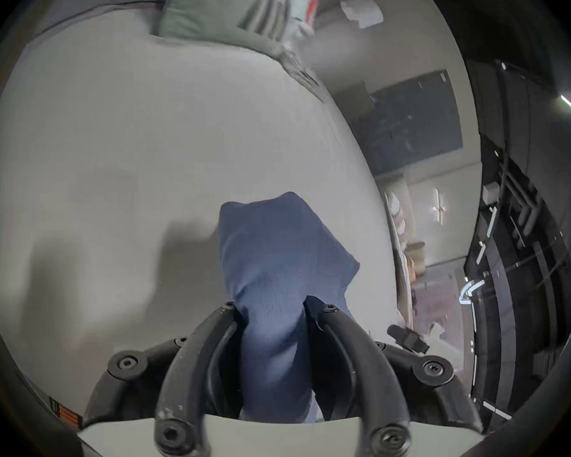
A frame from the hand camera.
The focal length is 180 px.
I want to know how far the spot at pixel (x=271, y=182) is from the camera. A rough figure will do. The spot at pixel (x=271, y=182) is at a depth of 21 centimeters.
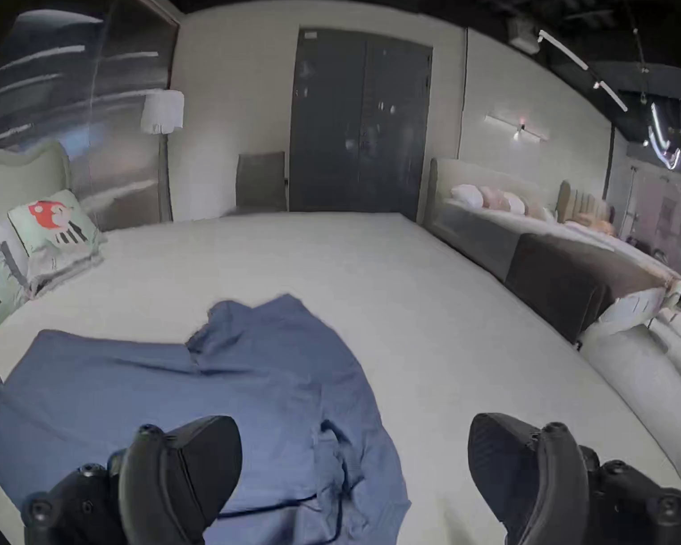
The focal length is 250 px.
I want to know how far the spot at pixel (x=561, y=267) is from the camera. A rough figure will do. The spot at pixel (x=561, y=267) is at a depth of 103 centimeters.
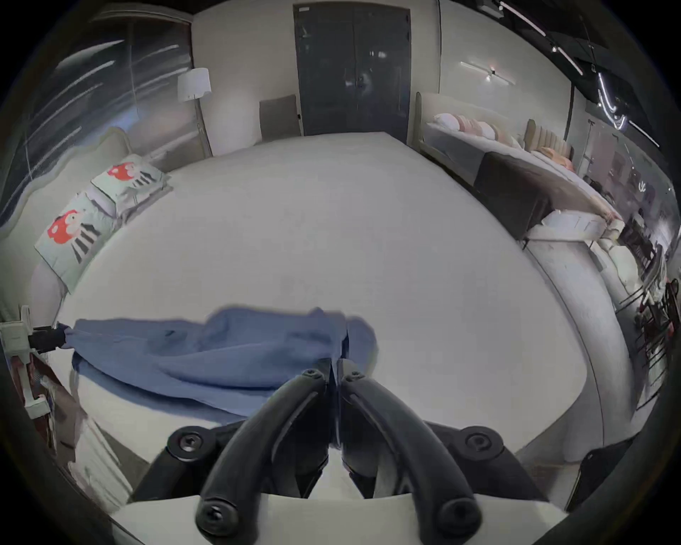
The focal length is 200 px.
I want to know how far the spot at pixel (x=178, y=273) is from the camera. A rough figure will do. The spot at pixel (x=178, y=273) is at a depth of 32 centimeters.
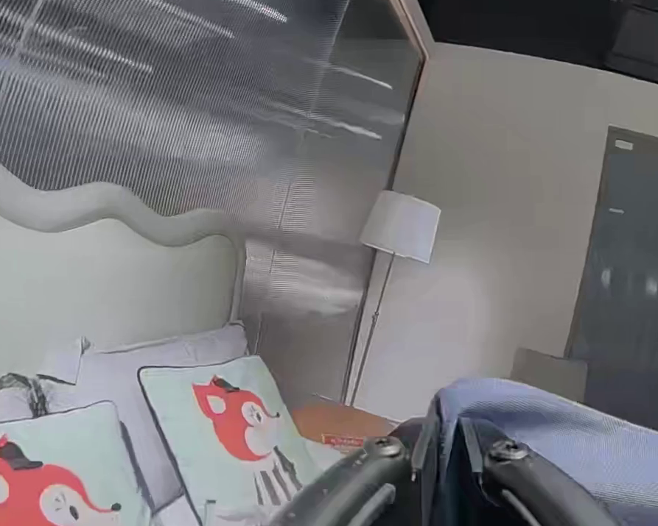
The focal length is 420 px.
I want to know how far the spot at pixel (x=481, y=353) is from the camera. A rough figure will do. The spot at pixel (x=481, y=353) is at a depth of 254 centimeters.
